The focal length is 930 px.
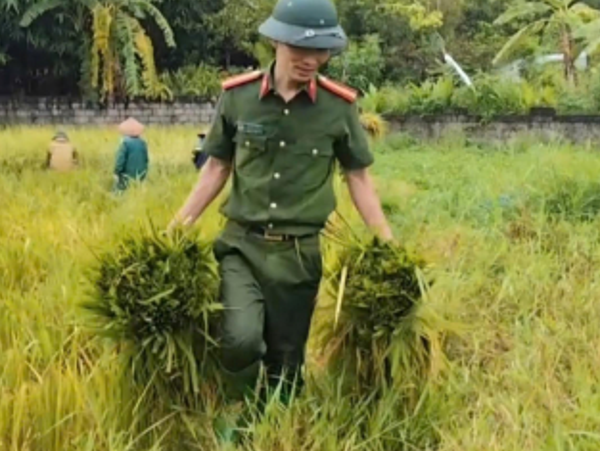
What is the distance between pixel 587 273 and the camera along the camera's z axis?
191 inches

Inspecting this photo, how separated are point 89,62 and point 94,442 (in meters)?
16.0

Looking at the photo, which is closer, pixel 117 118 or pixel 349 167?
pixel 349 167

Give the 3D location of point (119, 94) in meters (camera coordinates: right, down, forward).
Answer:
(-3.41, -2.47, 17.91)

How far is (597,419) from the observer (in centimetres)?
252

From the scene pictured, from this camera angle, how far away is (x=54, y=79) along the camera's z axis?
19.5 m

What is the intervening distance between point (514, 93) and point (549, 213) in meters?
8.97

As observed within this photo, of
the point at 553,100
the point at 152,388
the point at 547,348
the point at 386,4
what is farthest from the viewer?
the point at 386,4

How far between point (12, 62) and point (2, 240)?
1531 cm

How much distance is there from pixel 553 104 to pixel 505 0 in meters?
8.28

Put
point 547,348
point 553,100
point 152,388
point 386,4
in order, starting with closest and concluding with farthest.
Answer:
point 152,388 → point 547,348 → point 553,100 → point 386,4

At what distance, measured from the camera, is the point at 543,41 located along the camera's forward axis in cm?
2007

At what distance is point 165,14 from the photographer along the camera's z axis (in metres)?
19.1

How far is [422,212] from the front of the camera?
264 inches

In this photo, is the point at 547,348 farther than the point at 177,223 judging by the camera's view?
Yes

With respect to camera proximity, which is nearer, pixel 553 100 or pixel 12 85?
pixel 553 100

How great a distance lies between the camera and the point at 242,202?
2.96m

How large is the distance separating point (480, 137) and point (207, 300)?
12661mm

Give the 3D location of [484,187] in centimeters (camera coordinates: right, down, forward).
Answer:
(148, -31, 739)

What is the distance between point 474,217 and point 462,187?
1.59 meters

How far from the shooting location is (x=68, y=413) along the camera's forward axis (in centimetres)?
254

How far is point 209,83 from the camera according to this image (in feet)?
62.1

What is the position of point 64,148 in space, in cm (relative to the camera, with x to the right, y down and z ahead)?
(-224, -73, 900)
